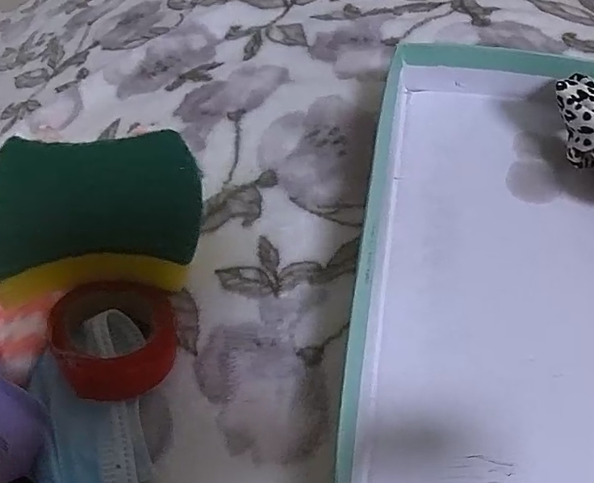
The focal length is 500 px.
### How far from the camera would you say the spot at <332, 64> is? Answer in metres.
about 0.278 metres

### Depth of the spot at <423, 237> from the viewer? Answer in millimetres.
about 200 millimetres

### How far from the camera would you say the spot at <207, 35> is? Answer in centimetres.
about 32.3 centimetres

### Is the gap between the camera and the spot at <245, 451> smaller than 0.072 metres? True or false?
false

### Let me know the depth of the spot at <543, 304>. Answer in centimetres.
about 17.2 centimetres

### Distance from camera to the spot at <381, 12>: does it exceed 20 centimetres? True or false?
true

